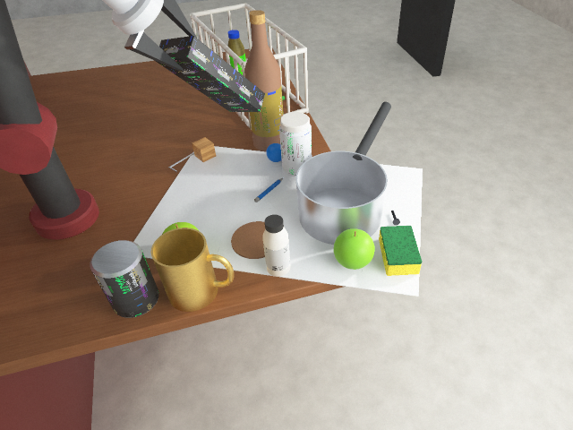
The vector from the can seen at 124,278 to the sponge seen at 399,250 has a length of four hundred forty-two millimetres.
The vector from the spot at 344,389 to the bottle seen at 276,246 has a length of seven hundred sixteen millimetres.
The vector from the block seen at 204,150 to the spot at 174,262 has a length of three hundred forty-three millimetres.
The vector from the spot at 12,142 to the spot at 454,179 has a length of one thousand six hundred forty-eight millimetres.
